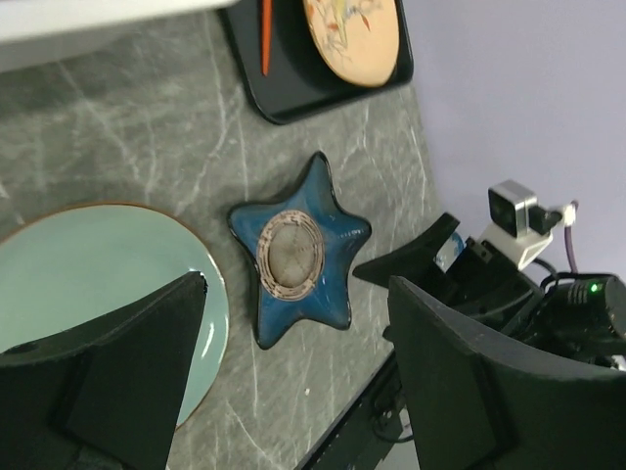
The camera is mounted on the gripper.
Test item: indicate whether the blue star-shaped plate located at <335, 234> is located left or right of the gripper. Hmm, right.
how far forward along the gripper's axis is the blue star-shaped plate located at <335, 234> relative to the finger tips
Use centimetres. 23.5 centimetres more.
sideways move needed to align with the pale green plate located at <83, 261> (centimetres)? About 16.1 centimetres to the left, I think.
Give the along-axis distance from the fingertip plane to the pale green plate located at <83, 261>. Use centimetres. Roughly 7.9 centimetres ahead of the tips.
